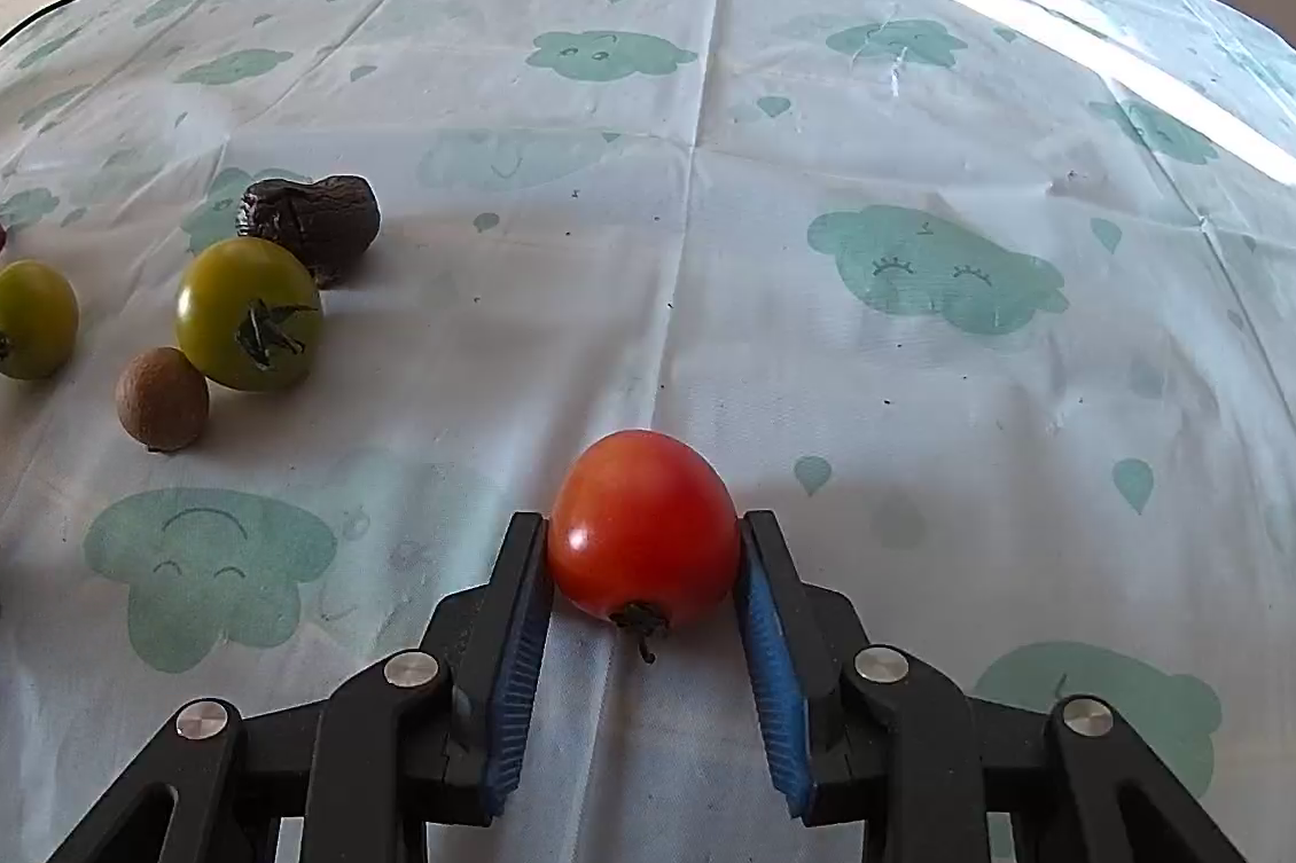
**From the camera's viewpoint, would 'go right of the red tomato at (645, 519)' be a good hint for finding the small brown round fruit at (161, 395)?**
No.

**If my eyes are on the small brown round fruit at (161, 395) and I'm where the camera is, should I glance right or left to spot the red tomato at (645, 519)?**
Right.

